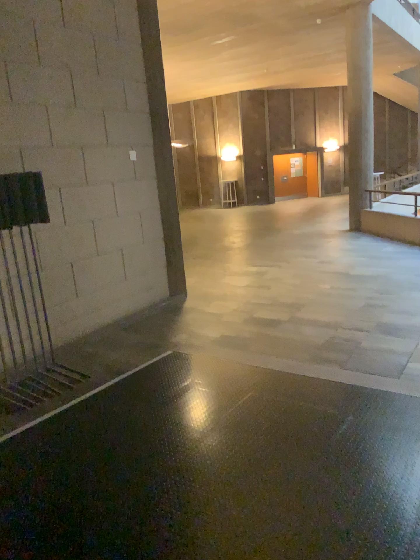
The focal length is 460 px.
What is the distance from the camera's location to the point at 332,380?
3.65 metres

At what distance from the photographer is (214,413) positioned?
320 centimetres

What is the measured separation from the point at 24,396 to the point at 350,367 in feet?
8.85

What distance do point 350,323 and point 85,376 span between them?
2.72 meters

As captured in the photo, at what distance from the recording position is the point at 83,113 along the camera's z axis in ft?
16.4

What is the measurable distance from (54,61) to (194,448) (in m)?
3.97

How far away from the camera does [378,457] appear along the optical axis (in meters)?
2.58

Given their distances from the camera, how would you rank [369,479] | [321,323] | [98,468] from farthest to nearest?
[321,323]
[98,468]
[369,479]

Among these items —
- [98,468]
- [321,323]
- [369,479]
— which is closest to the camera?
[369,479]

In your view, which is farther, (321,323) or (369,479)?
(321,323)

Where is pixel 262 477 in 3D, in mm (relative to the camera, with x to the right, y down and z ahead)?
(284, 1080, 2469)

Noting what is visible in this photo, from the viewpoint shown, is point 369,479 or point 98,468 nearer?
point 369,479

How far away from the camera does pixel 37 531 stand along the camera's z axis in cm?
217

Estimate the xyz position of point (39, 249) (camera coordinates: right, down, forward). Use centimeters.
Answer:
(-171, -25, 467)

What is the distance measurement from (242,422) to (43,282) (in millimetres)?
2709

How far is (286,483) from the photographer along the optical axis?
7.88 ft

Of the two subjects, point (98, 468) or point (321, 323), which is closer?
point (98, 468)

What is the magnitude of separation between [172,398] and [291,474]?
4.06ft

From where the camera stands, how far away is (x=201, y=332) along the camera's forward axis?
498cm

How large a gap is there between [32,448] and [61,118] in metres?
3.31

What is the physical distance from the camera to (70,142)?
4.89m

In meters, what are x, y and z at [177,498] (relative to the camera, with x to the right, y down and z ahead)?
(-0.16, 1.13, 2.33)

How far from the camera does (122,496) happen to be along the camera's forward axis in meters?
2.37
